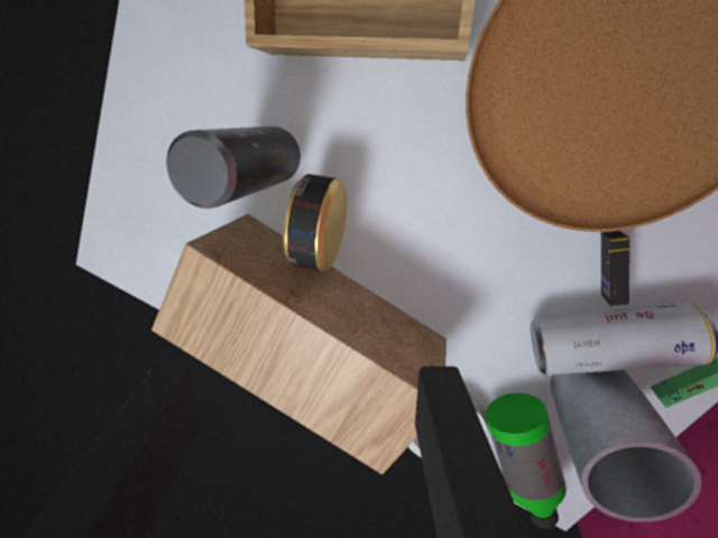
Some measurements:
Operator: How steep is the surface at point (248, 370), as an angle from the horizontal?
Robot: 0 degrees
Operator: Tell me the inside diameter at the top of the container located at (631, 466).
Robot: 2.7in
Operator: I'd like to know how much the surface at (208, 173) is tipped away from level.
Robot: 0 degrees
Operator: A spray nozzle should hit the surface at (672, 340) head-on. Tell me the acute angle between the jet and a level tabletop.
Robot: 68 degrees
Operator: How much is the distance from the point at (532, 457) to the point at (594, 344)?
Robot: 5.1in
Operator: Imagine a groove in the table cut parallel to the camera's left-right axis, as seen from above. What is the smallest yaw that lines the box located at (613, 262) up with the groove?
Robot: 78 degrees
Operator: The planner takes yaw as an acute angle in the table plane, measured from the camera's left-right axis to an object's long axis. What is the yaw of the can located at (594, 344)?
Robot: 13 degrees
